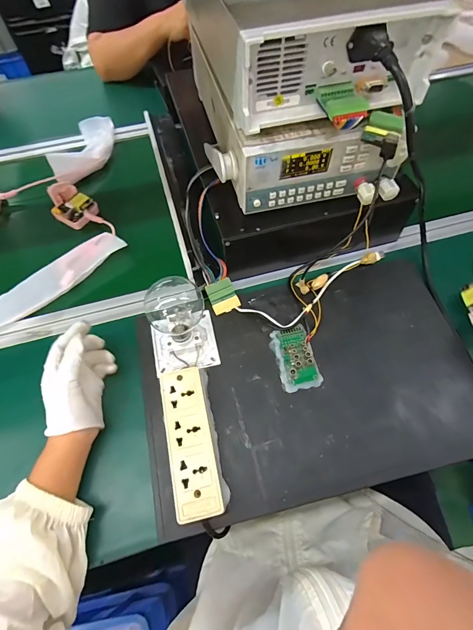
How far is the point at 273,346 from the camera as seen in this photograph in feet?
1.55

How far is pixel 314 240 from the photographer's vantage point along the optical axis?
1.905 feet

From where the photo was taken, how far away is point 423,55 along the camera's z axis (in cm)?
36.1

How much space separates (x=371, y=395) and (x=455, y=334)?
158mm

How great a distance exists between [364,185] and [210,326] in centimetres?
28.3

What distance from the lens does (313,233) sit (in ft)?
1.91

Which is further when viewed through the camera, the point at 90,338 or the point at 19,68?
the point at 19,68

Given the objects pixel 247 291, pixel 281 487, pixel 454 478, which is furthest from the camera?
pixel 454 478

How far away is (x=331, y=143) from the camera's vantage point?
0.39m

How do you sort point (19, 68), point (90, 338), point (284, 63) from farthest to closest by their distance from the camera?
point (19, 68)
point (90, 338)
point (284, 63)

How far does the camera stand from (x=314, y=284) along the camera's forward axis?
507 millimetres

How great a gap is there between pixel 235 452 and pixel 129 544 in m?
0.15

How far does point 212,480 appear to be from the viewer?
37.0 centimetres

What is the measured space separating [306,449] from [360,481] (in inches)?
2.74

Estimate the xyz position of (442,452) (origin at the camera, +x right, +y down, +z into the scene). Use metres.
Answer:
(0.250, 0.167, 0.404)

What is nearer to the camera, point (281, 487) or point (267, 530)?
point (281, 487)

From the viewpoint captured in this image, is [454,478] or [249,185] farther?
[454,478]

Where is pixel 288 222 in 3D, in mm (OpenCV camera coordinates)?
(73, -131, 471)

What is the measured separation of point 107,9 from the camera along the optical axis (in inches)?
32.52

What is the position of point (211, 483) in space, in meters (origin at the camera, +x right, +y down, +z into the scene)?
(-0.027, 0.186, 0.368)

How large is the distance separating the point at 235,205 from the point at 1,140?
2.490ft

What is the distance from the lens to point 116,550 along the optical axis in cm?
37.0

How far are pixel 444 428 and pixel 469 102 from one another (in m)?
1.35
